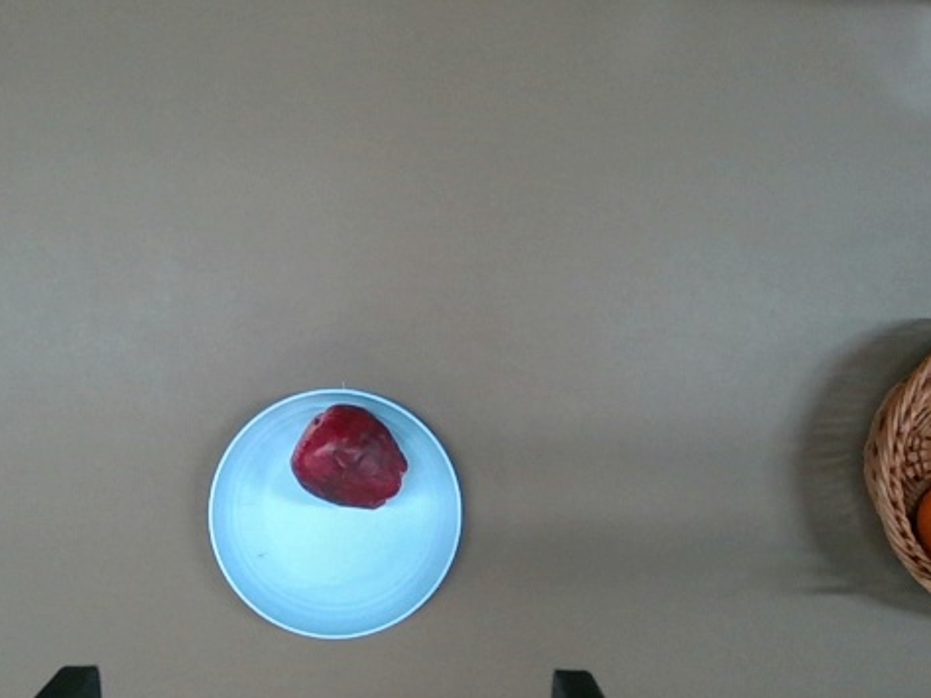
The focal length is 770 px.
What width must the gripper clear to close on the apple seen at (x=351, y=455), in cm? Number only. 8.3
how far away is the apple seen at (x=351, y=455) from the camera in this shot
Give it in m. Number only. 0.536
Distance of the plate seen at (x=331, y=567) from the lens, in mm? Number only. 624
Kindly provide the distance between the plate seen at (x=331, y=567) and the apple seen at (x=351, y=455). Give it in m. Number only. 0.130
